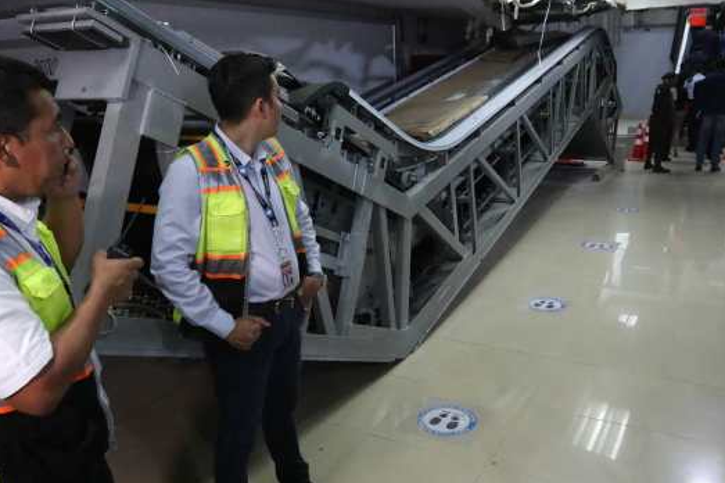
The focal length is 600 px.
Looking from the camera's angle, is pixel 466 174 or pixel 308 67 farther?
pixel 308 67

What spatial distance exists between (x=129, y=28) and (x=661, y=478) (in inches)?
110

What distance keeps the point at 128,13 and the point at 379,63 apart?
5.46 m

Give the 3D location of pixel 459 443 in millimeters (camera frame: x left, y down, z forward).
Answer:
(-488, 995, 2943)

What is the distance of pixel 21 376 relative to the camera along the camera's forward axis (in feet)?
3.98

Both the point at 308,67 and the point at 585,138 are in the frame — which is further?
the point at 585,138

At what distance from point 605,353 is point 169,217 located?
2.89 m

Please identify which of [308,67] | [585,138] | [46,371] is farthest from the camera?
[585,138]

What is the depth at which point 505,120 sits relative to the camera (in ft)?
16.1

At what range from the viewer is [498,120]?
479 centimetres

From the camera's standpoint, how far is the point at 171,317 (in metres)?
2.66

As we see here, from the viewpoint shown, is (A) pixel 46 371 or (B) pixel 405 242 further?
(B) pixel 405 242

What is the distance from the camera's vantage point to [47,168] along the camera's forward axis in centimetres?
141

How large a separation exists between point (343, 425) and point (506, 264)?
279 centimetres

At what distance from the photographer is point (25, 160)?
136 centimetres

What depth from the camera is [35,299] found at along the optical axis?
134 cm

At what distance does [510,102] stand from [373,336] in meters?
2.52

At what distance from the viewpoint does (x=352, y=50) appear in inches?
261

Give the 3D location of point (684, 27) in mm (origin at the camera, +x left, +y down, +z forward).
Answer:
(-6756, -4488, 12131)

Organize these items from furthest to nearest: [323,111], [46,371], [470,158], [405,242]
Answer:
[470,158] → [405,242] → [323,111] → [46,371]

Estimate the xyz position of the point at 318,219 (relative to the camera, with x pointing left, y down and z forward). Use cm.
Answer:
(23, -12, 323)

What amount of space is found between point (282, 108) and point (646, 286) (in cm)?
350

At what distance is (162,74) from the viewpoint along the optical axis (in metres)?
2.09
